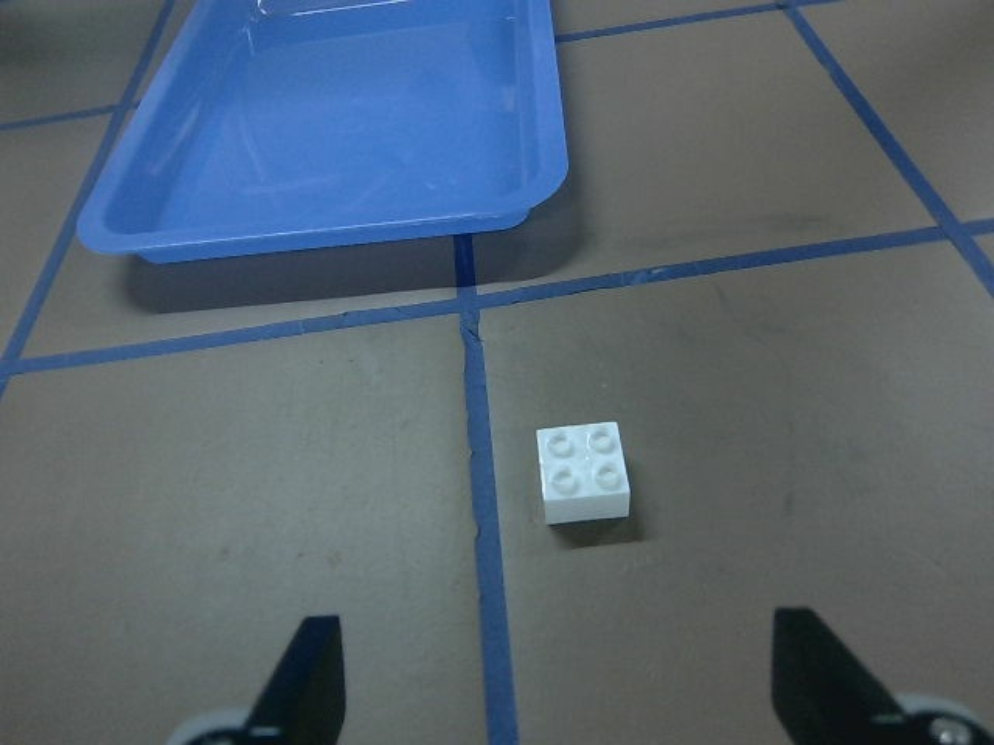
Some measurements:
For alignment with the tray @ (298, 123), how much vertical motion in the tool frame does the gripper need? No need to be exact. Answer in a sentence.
The vertical component of the tray's offset from the gripper axis, in the wrist image, is 19 centimeters up.
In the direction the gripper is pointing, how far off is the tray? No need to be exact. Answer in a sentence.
Only counting the approach direction, the tray is forward of the fingertip plane by 34 centimeters.
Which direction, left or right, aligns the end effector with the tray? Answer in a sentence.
Measured against the claw, the tray lies left.
